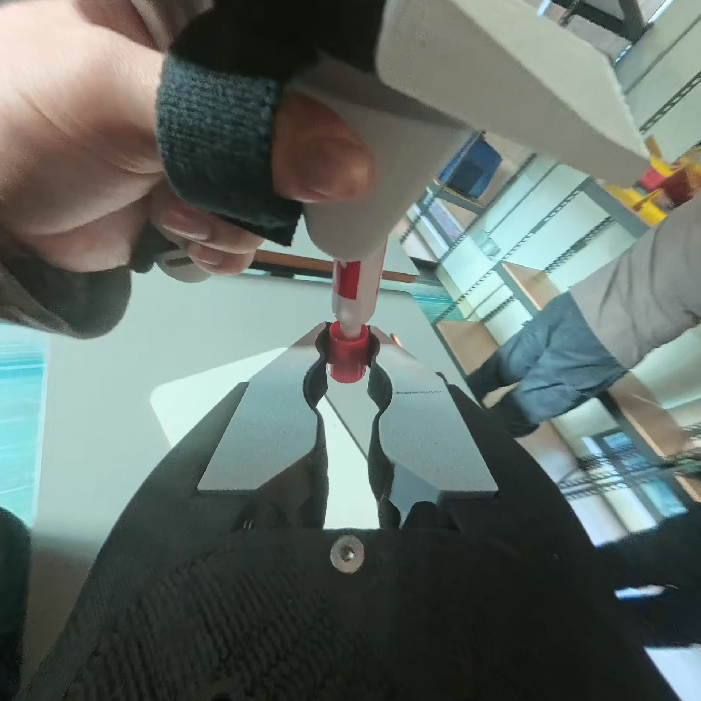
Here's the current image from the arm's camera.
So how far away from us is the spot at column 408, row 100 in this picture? 2.4 inches
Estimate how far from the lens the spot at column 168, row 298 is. 18.7 inches
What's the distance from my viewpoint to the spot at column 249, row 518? 2.4 inches
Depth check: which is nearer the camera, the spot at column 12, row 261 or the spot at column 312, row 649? The spot at column 312, row 649
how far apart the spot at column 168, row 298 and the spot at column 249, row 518 20.0 inches
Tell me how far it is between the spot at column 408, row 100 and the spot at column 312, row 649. 3.8 inches
